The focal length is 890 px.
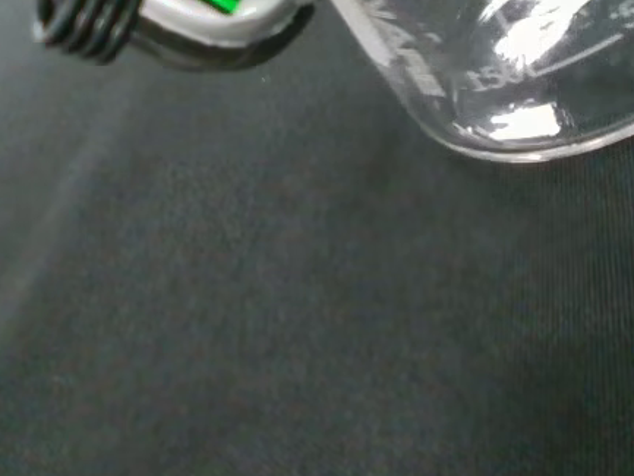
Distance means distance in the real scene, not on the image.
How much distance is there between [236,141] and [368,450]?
9.5 cm

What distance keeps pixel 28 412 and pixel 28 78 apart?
15.9 centimetres

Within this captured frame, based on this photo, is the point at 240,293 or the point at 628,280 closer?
the point at 628,280

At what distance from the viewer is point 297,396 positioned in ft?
0.449

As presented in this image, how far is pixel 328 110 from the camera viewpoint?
185 millimetres

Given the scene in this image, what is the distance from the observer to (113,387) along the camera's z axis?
16.5 centimetres

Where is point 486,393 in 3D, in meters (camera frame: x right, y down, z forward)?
(0.022, 0.021, 0.118)

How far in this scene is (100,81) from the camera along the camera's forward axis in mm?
265

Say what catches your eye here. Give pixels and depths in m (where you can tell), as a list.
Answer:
- beaker [571, 25]
- cloth [322, 391]: 0.134 m

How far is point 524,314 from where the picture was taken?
0.123 m

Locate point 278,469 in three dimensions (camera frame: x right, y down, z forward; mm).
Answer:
(-5, 33, 129)

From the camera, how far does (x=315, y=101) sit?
7.50 inches

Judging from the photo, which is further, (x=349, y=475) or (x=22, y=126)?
(x=22, y=126)

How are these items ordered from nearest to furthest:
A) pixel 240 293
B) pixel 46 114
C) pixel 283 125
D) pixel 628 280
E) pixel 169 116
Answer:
pixel 628 280
pixel 240 293
pixel 283 125
pixel 169 116
pixel 46 114

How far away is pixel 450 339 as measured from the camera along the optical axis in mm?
127

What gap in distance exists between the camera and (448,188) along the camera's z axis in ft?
0.488

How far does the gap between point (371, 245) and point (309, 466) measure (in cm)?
4.0

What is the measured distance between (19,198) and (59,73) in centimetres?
6.2
